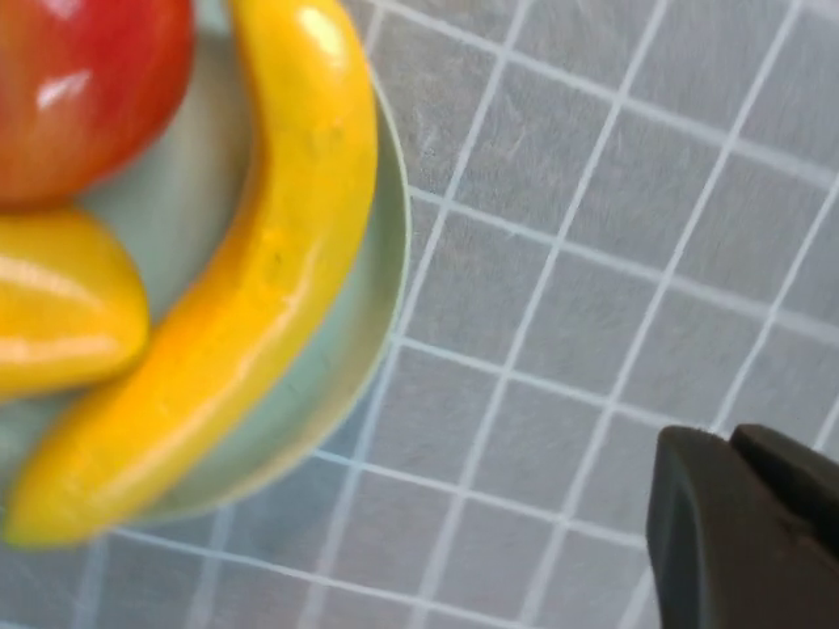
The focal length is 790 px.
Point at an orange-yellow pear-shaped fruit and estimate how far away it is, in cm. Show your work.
Position in the image: (64, 307)
Opposite edges: (75, 211), (75, 385)
Apparent span = 385 − 211 = 174 px
True span ≈ 5.2 cm
Depth = focal length × true span ÷ apparent span = 790 × 5.2 ÷ 174 = 23.6 cm
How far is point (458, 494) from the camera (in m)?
0.308
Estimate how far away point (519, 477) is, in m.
0.307
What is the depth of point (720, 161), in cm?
27.6
